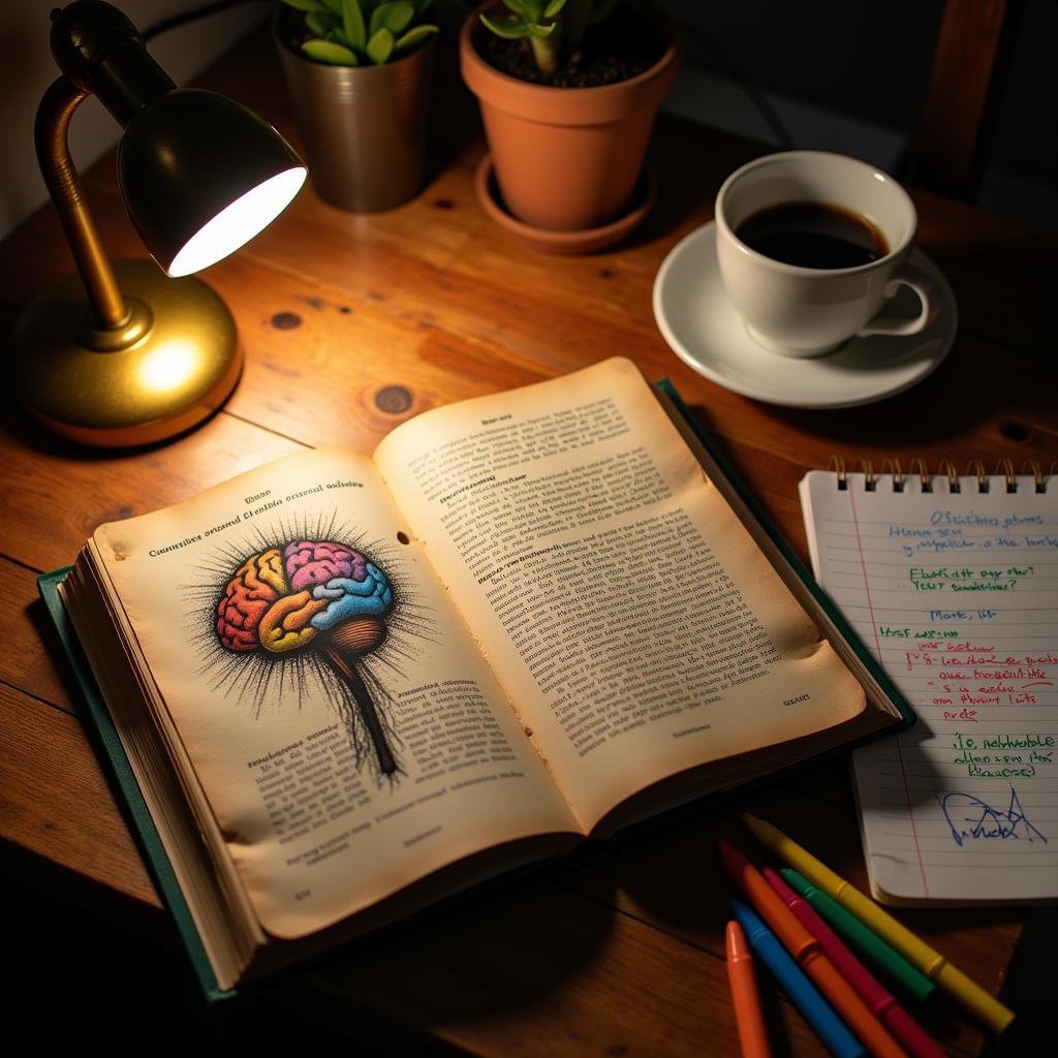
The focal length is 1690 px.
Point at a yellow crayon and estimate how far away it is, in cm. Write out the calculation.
Pixel: (885, 927)
Endpoints: (744, 814), (1008, 1024)
Span in pixels = sqrt((1008 - 744)**2 + (1024 - 814)**2) = 337 px
Real span ~ 12.7 cm
Distance = focal length * real span / span in pixels = 1690 * 12.7 / 337 = 63.7 cm
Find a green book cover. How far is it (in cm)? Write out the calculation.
Pixel: (145, 818)
Endpoints: (120, 780), (825, 596)
Span in pixels = sqrt((825 - 120)**2 + (780 - 596)**2) = 729 px
Real span ~ 29.0 cm
Distance = focal length * real span / span in pixels = 1690 * 29.0 / 729 = 67.2 cm
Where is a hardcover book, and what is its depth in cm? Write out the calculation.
Pixel: (448, 658)
Endpoints: (105, 741), (804, 576)
Span in pixels = sqrt((804 - 105)**2 + (741 - 576)**2) = 718 px
Real span ~ 28.8 cm
Distance = focal length * real span / span in pixels = 1690 * 28.8 / 718 = 67.8 cm
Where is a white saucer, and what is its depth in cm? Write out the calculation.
Pixel: (779, 373)
Endpoints: (654, 310), (933, 367)
Span in pixels = sqrt((933 - 654)**2 + (367 - 310)**2) = 285 px
Real span ~ 13.9 cm
Distance = focal length * real span / span in pixels = 1690 * 13.9 / 285 = 82.4 cm
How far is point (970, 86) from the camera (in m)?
0.906
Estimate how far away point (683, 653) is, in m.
0.681
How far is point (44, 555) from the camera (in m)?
0.748
